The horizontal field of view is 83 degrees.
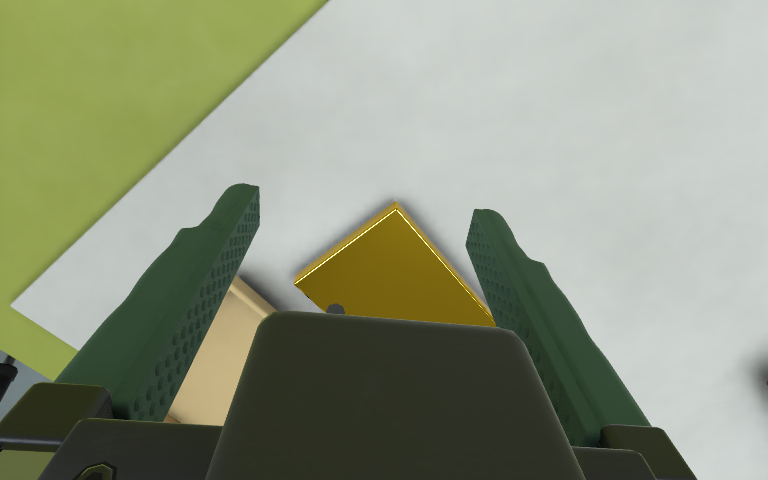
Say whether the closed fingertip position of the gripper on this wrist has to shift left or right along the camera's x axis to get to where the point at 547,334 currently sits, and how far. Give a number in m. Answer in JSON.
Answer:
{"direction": "right", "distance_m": 0.046}

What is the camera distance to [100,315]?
316 millimetres

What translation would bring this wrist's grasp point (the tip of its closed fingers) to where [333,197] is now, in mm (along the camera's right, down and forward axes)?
(-25, -18, 109)

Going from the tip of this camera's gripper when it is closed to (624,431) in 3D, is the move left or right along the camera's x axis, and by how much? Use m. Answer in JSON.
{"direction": "right", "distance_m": 0.050}

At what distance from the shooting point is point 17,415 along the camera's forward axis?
66 mm

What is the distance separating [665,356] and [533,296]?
0.310 m

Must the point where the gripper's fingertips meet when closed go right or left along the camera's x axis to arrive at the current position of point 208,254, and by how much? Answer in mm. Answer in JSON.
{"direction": "left", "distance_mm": 40}

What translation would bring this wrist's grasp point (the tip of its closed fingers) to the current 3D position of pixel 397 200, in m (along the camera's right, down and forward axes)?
(0.015, -0.016, 0.112)

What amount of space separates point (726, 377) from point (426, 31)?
371 millimetres

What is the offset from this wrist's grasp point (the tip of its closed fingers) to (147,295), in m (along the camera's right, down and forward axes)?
(-0.046, 0.021, -0.070)

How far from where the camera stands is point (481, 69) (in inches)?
9.59

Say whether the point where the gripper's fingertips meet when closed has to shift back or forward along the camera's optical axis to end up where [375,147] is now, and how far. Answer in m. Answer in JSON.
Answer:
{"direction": "forward", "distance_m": 0.095}

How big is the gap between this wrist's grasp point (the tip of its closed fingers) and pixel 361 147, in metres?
0.106

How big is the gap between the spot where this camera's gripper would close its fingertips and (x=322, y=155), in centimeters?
10.9

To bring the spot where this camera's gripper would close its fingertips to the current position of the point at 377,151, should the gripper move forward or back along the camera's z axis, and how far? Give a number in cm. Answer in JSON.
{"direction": "forward", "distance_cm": 9.6}

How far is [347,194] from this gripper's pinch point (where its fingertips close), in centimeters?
11.2

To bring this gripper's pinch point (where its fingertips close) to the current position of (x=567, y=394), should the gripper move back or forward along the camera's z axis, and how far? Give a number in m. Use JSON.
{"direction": "back", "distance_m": 0.080}

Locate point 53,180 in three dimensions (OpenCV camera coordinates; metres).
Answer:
(-0.206, -0.037, 0.272)

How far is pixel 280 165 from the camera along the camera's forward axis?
0.875 feet

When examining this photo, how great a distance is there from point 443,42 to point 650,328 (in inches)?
10.48
